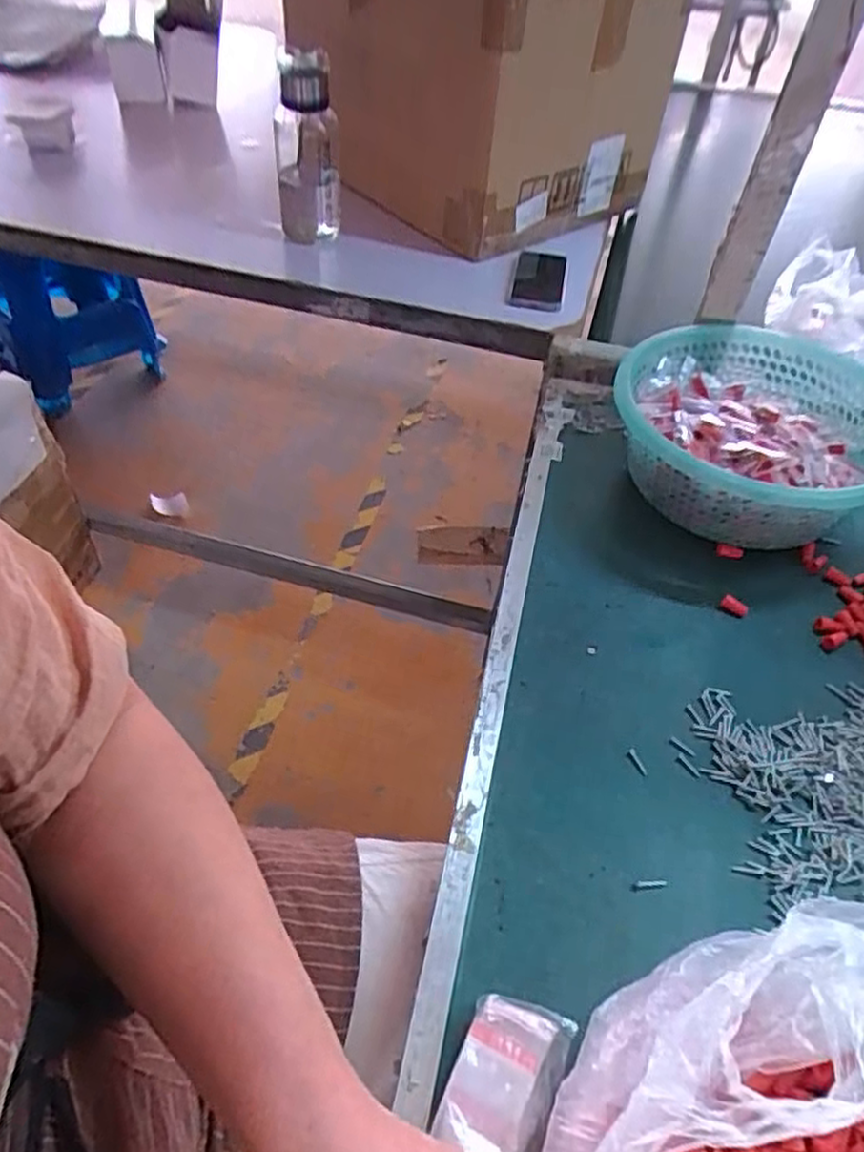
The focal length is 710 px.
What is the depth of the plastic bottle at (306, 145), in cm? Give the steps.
Opposite edges: (301, 50), (310, 244)
True span ≈ 26.6 cm
Apparent span = √((310 - 301)² + (244 - 50)²) = 194 px
Depth = focal length × true span / apparent span = 710 × 26.6 / 194 = 97.4 cm
